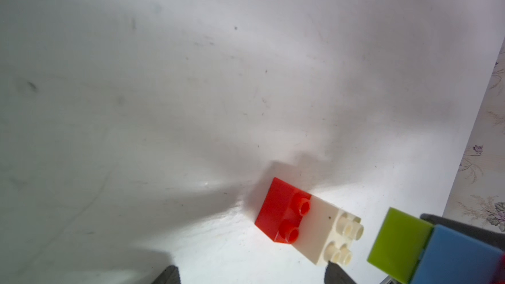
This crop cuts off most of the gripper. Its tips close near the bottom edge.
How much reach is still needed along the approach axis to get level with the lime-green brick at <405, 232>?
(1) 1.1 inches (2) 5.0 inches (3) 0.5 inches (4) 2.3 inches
3
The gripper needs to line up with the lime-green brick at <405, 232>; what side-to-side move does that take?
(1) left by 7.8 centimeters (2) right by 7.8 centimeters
2
